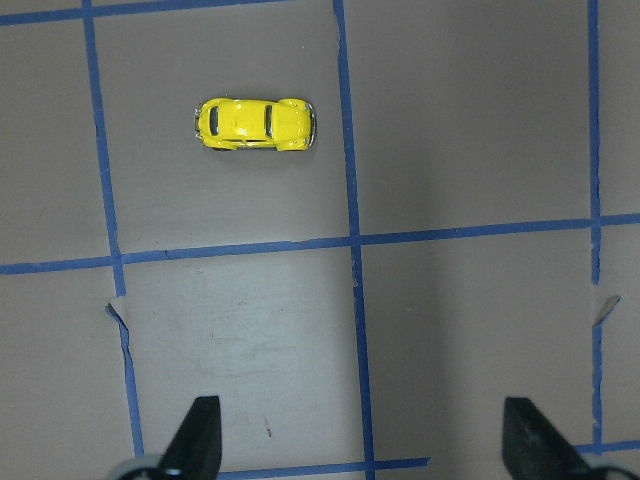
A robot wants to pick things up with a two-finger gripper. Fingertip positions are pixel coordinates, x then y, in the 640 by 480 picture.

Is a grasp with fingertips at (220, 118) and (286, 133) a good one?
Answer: No

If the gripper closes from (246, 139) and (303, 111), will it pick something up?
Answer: No

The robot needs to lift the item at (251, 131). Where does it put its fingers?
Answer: [[253, 91], [254, 159]]

